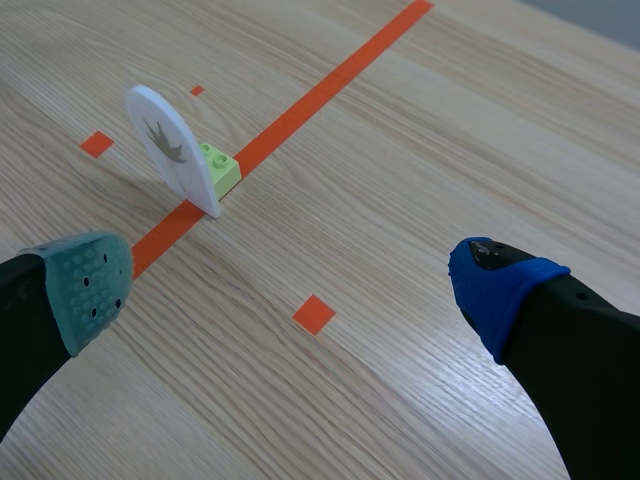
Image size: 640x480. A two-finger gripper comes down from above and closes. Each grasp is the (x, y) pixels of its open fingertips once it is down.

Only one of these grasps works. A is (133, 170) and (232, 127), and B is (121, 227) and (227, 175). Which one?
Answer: A

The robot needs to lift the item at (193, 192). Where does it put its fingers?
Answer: [[147, 166], [188, 108]]

